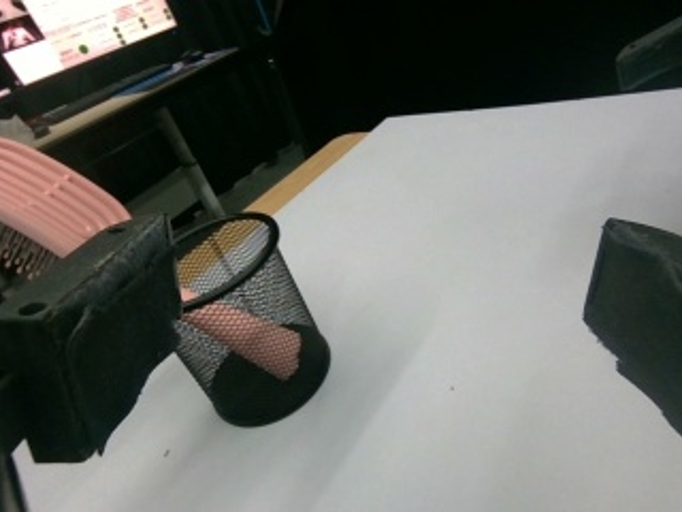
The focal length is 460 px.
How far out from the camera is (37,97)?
1480 millimetres

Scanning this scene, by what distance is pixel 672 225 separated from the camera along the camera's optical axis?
11.73 inches

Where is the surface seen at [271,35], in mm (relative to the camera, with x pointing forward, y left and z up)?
(1391, 207, 664)

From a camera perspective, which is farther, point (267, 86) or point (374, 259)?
point (267, 86)

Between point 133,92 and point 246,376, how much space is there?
4.348 feet

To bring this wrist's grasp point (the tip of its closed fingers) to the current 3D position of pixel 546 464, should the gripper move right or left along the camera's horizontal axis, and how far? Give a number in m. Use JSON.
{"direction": "right", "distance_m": 0.080}

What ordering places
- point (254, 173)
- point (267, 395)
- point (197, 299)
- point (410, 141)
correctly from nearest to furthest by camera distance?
point (197, 299) < point (267, 395) < point (410, 141) < point (254, 173)

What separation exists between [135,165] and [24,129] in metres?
0.72

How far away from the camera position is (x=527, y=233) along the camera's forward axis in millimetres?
342

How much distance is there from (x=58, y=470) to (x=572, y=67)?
1141 mm

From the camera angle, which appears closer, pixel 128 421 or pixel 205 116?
pixel 128 421

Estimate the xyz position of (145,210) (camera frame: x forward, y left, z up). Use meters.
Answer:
(1.822, 0.762, 0.179)

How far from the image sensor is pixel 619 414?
0.691ft

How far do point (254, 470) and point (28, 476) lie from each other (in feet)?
0.56

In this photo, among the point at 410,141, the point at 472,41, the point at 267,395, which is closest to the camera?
the point at 267,395

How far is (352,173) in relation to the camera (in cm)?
53.9

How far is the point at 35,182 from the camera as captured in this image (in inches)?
9.59

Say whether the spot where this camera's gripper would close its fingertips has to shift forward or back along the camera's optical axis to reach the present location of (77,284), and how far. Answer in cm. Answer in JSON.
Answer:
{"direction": "back", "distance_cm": 4.1}

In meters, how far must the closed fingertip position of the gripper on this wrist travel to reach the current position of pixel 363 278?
0.25

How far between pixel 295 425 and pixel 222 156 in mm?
2293

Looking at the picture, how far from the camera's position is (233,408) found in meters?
0.27

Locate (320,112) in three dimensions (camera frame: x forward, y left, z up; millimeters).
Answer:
(1535, 66, 477)

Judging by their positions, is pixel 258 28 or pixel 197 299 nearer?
pixel 197 299

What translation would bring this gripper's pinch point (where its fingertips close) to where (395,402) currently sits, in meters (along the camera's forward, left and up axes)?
(0.148, -0.019, -0.080)

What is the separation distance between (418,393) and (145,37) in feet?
5.83

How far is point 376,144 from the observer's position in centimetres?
59.5

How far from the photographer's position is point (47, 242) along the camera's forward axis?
21.4 centimetres
